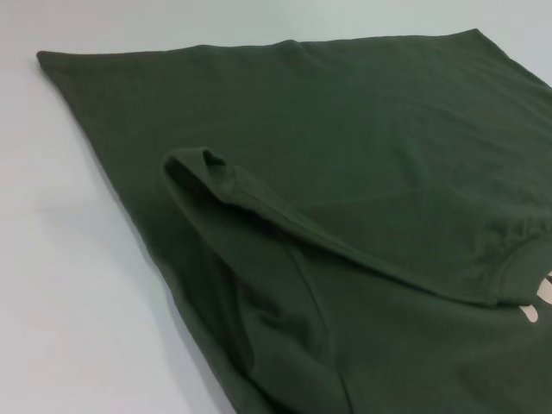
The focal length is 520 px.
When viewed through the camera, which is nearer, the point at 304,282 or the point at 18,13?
the point at 304,282

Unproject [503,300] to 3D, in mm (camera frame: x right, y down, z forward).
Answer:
(135, 53, 307)

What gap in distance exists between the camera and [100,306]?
0.831 ft

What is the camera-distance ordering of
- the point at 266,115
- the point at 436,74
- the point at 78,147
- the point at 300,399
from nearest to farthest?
the point at 300,399 < the point at 78,147 < the point at 266,115 < the point at 436,74

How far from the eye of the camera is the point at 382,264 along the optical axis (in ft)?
1.003

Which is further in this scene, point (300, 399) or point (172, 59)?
point (172, 59)

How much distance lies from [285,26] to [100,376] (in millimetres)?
431

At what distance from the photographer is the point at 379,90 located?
488 millimetres

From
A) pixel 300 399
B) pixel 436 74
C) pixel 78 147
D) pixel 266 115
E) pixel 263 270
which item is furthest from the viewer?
pixel 436 74

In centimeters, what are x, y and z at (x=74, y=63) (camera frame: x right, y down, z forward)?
(-15.1, -11.3, 40.9)

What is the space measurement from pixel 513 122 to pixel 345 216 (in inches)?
9.87

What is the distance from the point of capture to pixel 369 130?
0.429 m

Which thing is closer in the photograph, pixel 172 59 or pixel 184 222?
pixel 184 222

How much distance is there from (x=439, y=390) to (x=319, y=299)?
0.232ft

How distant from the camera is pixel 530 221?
1.230ft

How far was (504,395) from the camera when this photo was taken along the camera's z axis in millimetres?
257

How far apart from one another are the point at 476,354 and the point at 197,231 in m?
0.160

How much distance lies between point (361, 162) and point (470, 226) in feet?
0.291

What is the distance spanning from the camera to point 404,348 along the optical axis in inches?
10.21

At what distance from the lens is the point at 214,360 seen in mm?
235

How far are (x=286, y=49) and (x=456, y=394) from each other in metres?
0.361

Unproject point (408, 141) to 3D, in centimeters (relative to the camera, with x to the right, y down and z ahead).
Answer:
(11.2, -5.5, 42.7)

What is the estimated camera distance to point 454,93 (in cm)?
51.5
